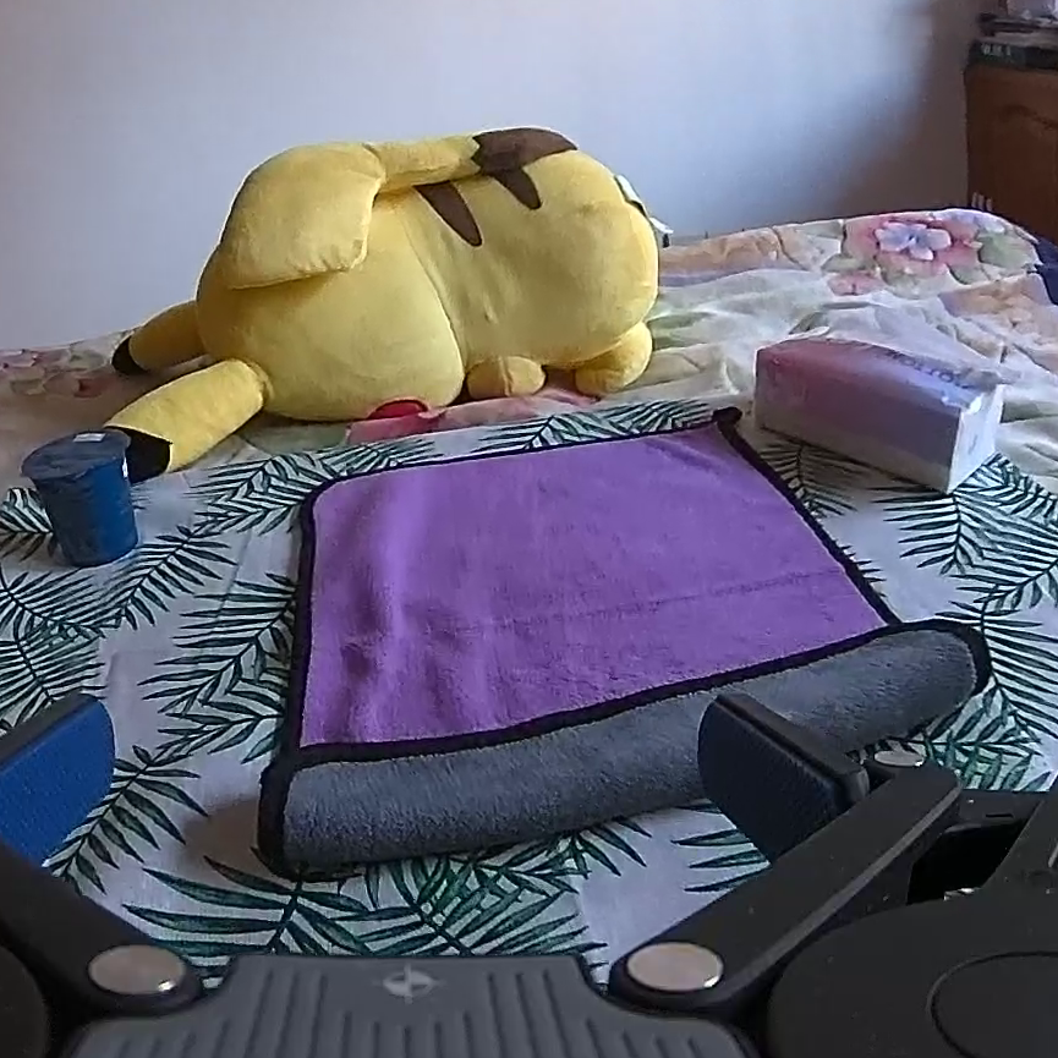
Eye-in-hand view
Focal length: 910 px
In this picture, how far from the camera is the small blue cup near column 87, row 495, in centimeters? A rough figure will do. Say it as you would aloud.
Fifty-one centimetres.
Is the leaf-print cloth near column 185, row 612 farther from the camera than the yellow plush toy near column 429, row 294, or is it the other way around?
The yellow plush toy.
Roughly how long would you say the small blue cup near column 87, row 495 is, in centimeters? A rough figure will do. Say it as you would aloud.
Eight centimetres.
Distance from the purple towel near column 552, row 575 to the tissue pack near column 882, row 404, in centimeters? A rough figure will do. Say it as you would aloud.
Twenty-four centimetres.
